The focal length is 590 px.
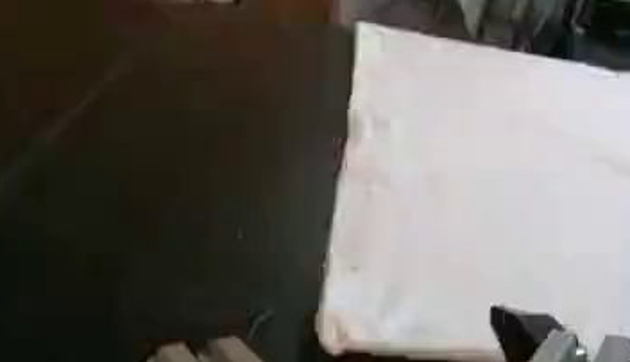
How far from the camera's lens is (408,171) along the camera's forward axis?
0.408 m

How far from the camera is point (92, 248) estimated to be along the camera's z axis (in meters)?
0.307

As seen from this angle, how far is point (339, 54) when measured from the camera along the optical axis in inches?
22.71

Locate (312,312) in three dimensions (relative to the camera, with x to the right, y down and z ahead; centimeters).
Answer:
(-0.1, 6.4, 29.0)

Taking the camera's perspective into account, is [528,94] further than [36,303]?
Yes

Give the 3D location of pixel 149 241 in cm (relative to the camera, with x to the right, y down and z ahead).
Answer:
(-8.6, 3.2, 31.8)

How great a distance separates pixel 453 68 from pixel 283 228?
12.58 inches

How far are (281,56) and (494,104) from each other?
0.660ft

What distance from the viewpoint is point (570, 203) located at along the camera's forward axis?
15.90 inches

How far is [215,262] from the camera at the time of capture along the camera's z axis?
12.22 inches

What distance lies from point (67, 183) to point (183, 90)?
0.479 ft

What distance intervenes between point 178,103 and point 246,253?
173 millimetres

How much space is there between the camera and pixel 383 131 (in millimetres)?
456

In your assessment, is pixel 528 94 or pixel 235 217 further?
pixel 528 94

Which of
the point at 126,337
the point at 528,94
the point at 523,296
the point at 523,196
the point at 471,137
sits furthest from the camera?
the point at 528,94

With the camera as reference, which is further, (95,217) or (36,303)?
(95,217)

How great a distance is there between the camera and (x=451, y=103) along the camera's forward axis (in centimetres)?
51.4

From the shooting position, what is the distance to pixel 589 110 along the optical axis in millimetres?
549

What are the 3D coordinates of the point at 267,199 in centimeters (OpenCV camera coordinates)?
(-2.8, 1.1, 36.4)

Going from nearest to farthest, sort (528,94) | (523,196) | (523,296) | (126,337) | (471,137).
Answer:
(126,337)
(523,296)
(523,196)
(471,137)
(528,94)

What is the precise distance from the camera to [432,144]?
0.446m

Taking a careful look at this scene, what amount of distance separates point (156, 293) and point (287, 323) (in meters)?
0.064

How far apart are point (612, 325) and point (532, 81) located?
13.65 inches
